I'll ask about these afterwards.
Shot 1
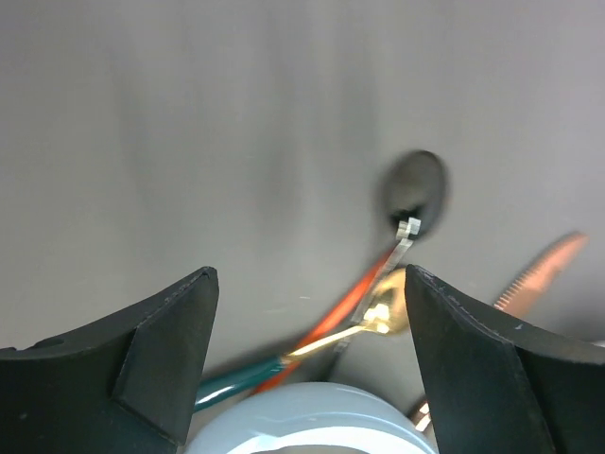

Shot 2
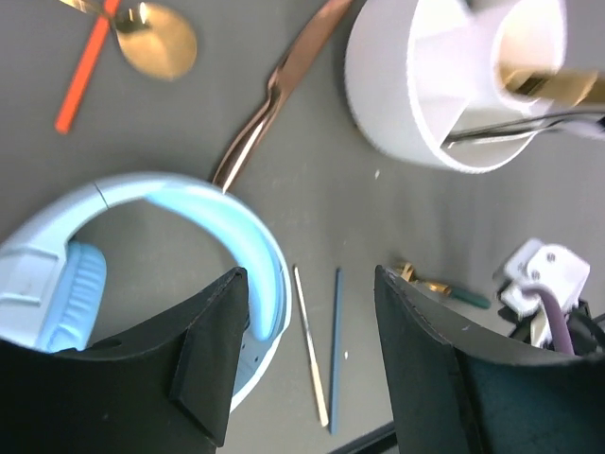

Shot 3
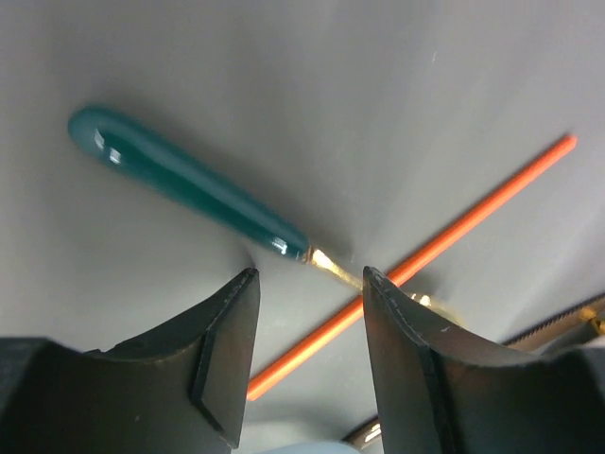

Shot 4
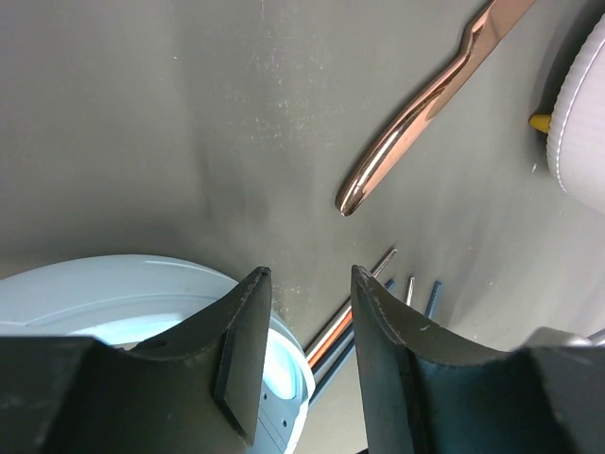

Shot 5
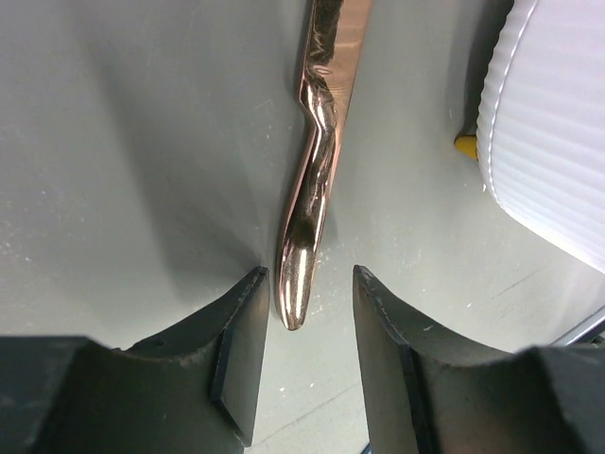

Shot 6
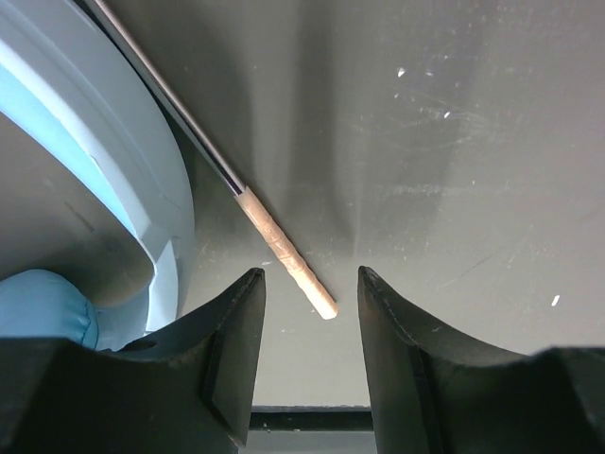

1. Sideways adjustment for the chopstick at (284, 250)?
1.0 cm to the left
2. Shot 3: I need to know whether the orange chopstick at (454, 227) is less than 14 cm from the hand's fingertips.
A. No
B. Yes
B
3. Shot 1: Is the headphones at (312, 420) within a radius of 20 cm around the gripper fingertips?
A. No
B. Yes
B
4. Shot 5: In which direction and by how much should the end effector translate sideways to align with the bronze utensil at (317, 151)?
0.2 cm to the right
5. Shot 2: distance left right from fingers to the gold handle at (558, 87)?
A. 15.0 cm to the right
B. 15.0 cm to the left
A
